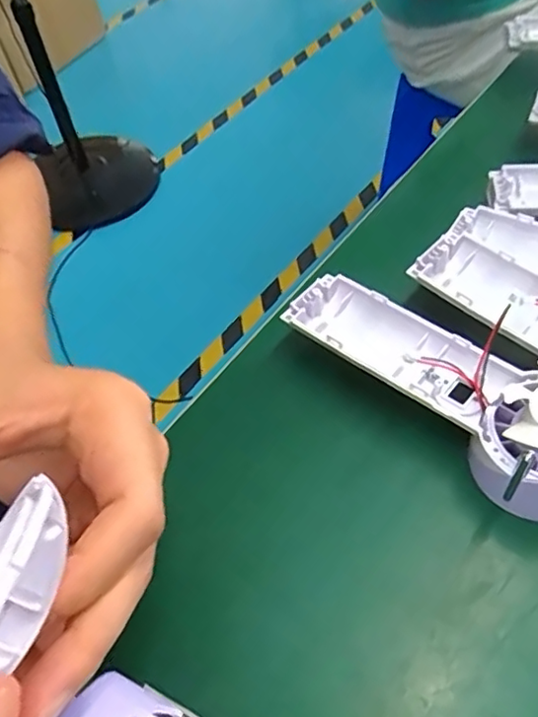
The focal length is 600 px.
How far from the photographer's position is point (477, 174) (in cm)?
48.6

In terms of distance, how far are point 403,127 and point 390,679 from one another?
1.014m

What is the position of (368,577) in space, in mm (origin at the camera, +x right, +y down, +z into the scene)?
(44, 96, 254)

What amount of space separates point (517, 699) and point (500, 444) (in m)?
0.102

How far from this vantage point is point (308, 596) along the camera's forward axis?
0.819 ft

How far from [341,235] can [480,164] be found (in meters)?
1.024

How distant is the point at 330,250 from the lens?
1.463 m

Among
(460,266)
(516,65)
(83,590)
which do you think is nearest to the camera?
(83,590)

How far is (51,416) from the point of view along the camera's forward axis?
0.198 meters

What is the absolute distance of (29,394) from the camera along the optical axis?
200 mm

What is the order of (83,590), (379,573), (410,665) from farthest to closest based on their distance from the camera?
(379,573) → (410,665) → (83,590)

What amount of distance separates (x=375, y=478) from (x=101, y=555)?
0.501 feet

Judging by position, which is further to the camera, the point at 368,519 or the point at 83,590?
the point at 368,519

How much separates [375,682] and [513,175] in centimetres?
30.4

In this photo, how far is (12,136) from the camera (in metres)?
0.374

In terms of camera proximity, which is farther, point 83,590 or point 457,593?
point 457,593

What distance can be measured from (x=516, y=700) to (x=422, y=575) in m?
0.059

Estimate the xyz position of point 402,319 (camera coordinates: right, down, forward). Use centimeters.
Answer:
(7.0, -2.0, 31.3)

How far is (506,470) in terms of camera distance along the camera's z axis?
24.9 cm

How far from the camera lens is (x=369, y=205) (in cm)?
148.3

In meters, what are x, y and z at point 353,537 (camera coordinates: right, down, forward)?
(0.039, 0.082, 0.266)

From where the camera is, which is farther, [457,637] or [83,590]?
[457,637]

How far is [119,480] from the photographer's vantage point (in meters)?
0.180
